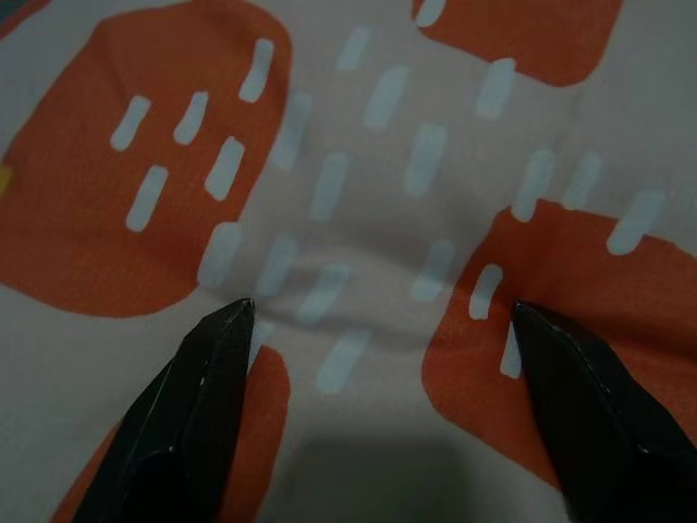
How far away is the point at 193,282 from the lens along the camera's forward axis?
0.353 feet

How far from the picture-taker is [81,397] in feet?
0.318

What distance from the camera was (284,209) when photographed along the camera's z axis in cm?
10.5

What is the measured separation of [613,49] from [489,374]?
8.2cm

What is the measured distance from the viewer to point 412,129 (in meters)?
0.102

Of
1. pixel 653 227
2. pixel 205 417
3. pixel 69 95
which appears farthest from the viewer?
pixel 69 95

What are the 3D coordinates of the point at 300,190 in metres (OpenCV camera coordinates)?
(-0.012, -0.016, 0.105)

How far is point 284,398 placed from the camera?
9.8 cm

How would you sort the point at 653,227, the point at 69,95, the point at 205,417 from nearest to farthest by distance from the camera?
the point at 205,417, the point at 653,227, the point at 69,95

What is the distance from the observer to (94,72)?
4.65 inches

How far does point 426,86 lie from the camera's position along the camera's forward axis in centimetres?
10.4

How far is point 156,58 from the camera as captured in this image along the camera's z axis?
117 mm

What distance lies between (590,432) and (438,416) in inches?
1.17

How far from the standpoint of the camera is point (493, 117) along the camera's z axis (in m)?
0.102

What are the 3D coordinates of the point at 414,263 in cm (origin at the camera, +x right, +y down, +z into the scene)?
(1.5, 0.2, 10.5)

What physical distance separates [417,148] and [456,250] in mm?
25

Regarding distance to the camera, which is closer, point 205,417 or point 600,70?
point 205,417

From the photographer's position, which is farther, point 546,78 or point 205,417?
point 546,78

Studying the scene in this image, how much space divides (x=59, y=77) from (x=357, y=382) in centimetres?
11.2

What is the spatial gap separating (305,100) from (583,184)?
0.068 m

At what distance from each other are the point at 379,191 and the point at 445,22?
0.145ft

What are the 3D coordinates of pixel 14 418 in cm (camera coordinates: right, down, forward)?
(-7.2, 3.5, 9.5)

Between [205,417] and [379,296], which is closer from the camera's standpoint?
[205,417]
